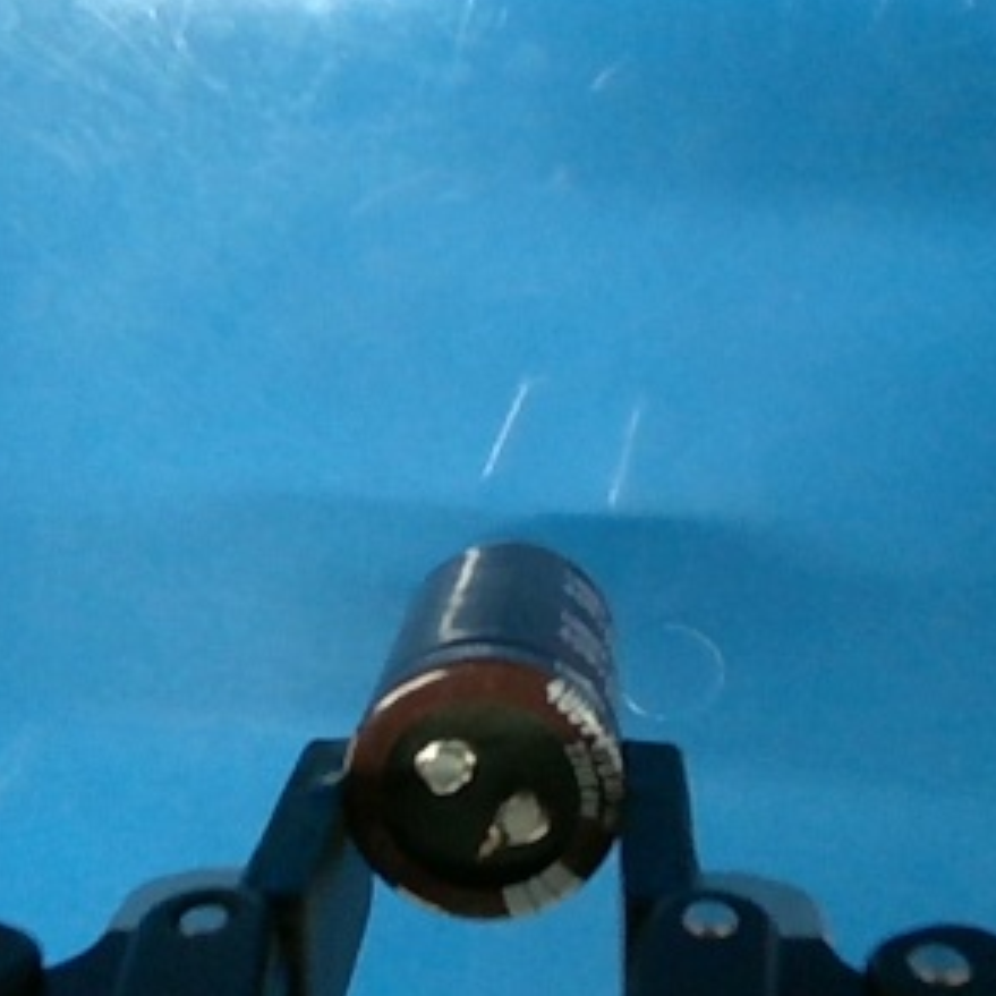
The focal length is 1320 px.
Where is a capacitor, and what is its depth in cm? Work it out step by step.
Pixel: (481, 780)
Opposite edges: (358, 730), (616, 730)
Size in pixels = 616 - 358 = 258 px
Real size ≈ 2.9 cm
Distance = focal length × real size / size in pixels = 1320 × 2.9 / 258 = 14.8 cm
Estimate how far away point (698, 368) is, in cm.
18.9
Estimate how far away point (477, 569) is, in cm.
18.3
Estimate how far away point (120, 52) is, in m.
0.18
